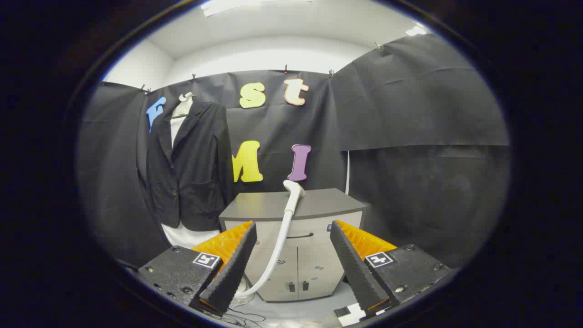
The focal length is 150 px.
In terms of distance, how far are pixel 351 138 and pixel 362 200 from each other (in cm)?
49.4

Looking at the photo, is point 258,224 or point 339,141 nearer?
point 258,224

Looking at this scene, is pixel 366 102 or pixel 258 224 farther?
pixel 366 102

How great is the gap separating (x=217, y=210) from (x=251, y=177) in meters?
0.493

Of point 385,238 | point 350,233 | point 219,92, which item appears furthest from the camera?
point 219,92

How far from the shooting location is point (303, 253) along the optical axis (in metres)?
0.498

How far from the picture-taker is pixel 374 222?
0.819 meters

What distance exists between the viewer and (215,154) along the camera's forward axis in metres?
0.517

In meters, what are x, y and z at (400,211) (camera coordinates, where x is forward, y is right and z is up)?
(0.636, 0.570, -0.256)

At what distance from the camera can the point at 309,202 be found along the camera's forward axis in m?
0.599

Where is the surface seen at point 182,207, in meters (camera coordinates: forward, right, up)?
(0.468, -0.464, -0.175)

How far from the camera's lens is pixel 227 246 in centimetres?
9.1

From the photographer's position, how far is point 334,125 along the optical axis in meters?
1.058

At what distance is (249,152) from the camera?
0.971 meters

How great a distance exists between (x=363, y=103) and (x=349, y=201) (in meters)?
0.674

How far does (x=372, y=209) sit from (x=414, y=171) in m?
0.421

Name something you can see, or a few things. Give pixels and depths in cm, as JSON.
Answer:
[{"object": "white mannequin torso", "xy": [181, 109], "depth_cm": 48.7}, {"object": "black jacket", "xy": [189, 166], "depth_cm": 48.3}, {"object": "grey cabinet", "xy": [319, 205], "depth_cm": 56.3}]

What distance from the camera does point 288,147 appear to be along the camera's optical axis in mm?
1050
